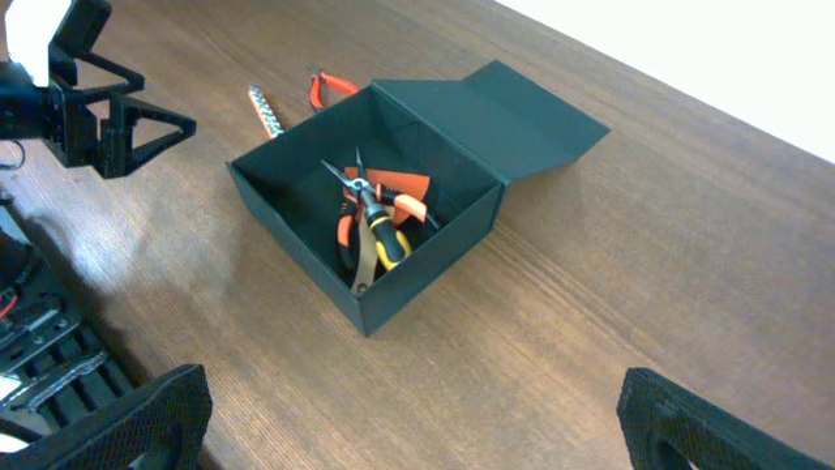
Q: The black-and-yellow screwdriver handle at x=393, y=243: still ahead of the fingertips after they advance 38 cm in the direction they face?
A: No.
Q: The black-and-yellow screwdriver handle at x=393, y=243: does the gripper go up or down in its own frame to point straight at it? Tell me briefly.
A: The gripper should go down.
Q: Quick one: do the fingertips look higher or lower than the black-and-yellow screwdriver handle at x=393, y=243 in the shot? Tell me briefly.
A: The fingertips are lower in the shot.
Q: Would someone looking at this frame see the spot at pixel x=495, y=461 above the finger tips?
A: No.
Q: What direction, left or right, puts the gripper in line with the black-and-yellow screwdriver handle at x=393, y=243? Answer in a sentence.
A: In this image, the black-and-yellow screwdriver handle at x=393, y=243 sits on the gripper's left.
